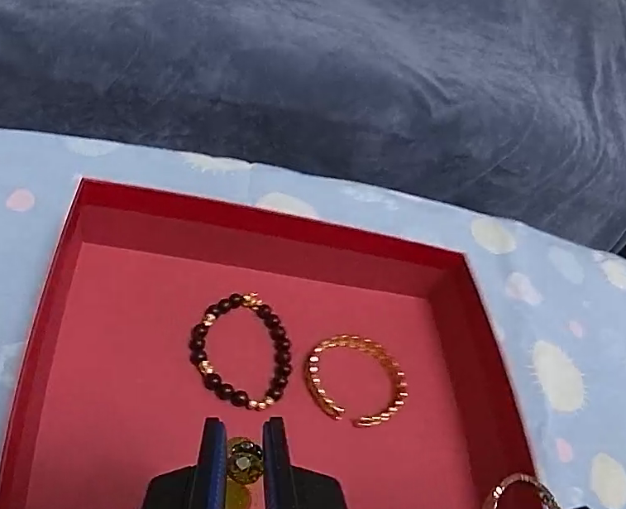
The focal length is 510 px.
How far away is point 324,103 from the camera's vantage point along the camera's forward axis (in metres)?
0.784

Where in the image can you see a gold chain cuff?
[356, 381]

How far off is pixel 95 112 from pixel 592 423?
2.411ft

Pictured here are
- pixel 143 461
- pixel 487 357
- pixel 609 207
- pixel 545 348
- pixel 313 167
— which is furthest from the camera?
pixel 609 207

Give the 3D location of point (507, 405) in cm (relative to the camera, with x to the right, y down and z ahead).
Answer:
(10.9, 7.9, 25.7)

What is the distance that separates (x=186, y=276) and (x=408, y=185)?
0.680m

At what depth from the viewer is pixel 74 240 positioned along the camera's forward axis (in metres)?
0.249

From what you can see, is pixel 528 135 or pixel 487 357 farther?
pixel 528 135

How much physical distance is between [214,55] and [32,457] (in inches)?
25.69

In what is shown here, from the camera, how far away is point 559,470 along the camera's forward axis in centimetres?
29.2

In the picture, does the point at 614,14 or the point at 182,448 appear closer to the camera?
the point at 182,448

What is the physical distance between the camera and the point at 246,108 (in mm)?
753

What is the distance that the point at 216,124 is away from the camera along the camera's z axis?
2.497ft

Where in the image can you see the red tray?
[45, 391]

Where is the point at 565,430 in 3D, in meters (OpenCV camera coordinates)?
(0.185, 0.120, 0.318)

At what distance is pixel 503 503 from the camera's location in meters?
0.235

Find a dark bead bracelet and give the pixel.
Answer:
(241, 350)

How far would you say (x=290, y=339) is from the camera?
286 millimetres

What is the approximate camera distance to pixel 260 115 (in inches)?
30.20

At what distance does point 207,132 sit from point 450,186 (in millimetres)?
449
